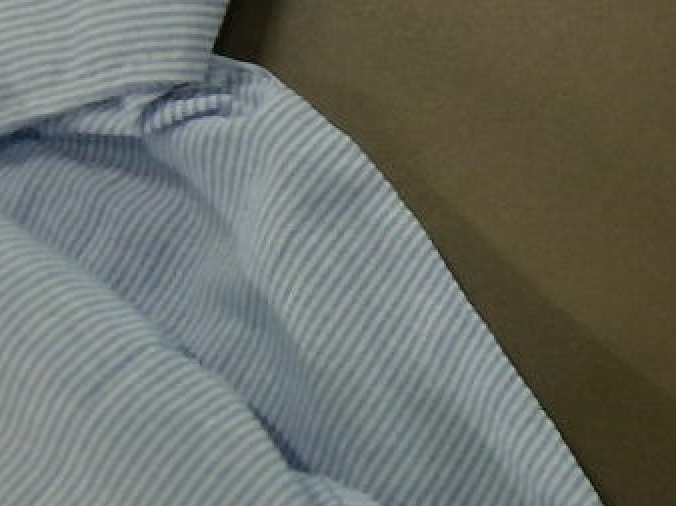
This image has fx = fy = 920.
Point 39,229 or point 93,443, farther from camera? Point 39,229
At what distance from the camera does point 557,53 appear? Approximately 19.5 cm
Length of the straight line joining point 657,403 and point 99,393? Approximately 11.2 cm
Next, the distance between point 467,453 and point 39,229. Approximately 11.9 cm
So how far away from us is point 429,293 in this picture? Approximately 19.0 cm
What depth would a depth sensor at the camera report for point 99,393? Approximately 19.4 cm
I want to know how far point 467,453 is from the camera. Approximately 18.0 cm
